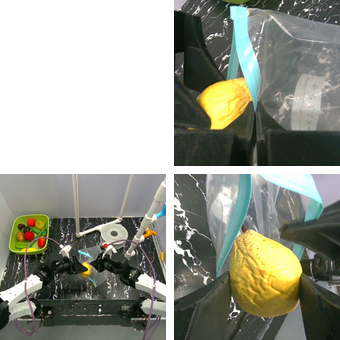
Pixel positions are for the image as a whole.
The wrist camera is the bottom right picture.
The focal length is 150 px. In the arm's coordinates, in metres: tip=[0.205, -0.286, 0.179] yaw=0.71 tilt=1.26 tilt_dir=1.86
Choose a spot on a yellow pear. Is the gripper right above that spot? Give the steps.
Yellow pear: at (264, 274)
Going straight down, the gripper lands at: (189, 279)
Error right in the image ~ -0.028 m (measured in the arm's xy plane; from this camera angle, the point appears right of the landing spot)
Error up in the image ~ 0.000 m
Image right, in the arm's axes = (cos(yaw), sin(yaw)) = (cos(0.71), sin(0.71)) = (0.758, 0.652)
Image up, in the arm's axes = (-sin(yaw), cos(yaw)) = (-0.652, 0.758)
Move = error right * image right + error up * image up = -0.028 * (0.758, 0.652) + 0.000 * (-0.652, 0.758) = (-0.021, -0.018) m
New position = tip + move = (0.205, -0.286) + (-0.021, -0.018) = (0.184, -0.304) m
Length of the move = sqrt((-0.021)**2 + (-0.018)**2) = 0.028 m
Lined up (within 0.02 m)? 0.028 >= 0.02, so no
